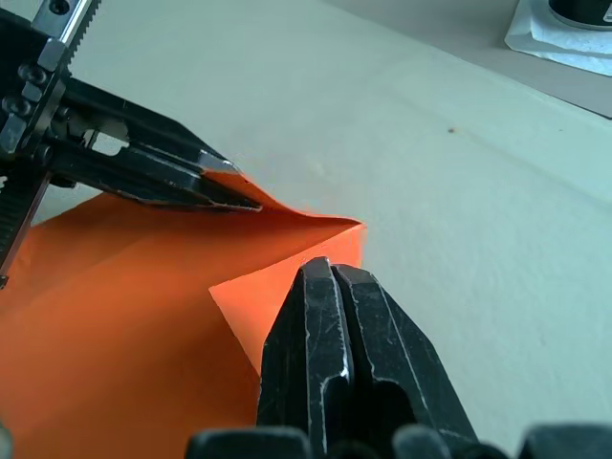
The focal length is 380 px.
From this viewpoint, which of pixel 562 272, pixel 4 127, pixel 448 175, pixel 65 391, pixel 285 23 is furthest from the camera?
pixel 285 23

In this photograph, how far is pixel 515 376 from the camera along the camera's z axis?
0.426 ft

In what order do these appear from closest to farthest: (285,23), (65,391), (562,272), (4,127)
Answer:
(4,127) → (65,391) → (562,272) → (285,23)

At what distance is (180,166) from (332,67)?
0.139 meters

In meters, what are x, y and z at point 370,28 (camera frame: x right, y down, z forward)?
(0.044, -0.136, 0.255)

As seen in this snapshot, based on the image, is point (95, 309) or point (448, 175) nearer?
point (95, 309)

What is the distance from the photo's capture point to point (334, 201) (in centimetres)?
17.4

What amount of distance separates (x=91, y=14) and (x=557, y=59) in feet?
0.784

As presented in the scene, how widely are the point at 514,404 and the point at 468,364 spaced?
19 millimetres

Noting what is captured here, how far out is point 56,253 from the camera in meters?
0.158

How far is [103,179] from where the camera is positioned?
135 mm

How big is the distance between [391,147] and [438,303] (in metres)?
0.086

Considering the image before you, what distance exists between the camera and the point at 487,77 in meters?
0.215

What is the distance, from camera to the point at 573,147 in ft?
0.608

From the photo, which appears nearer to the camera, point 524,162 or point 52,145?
point 52,145

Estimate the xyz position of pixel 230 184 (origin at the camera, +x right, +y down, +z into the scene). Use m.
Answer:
(-0.029, -0.017, 0.146)

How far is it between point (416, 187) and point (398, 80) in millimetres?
82

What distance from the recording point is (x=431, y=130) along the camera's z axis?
19.9 cm

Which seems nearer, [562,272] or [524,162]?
[562,272]

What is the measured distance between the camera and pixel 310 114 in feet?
0.695

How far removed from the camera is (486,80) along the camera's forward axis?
214 millimetres

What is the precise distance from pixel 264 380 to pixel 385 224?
11.6cm

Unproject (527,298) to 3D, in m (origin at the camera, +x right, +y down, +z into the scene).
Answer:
(0.087, 0.028, 0.145)
